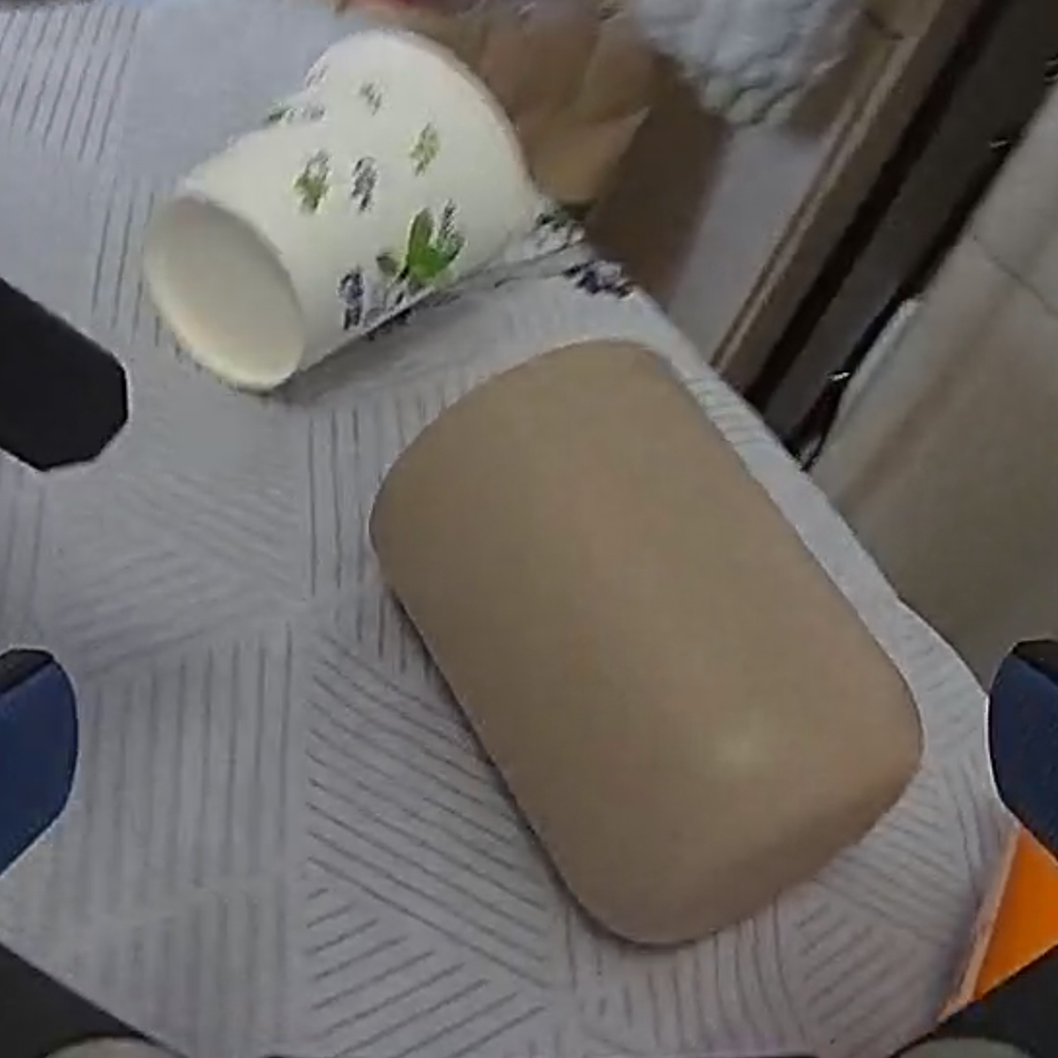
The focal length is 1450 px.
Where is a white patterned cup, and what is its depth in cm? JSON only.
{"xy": [381, 185], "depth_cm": 34.6}
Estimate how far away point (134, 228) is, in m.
0.387
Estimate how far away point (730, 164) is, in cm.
130.4
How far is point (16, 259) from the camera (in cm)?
35.9
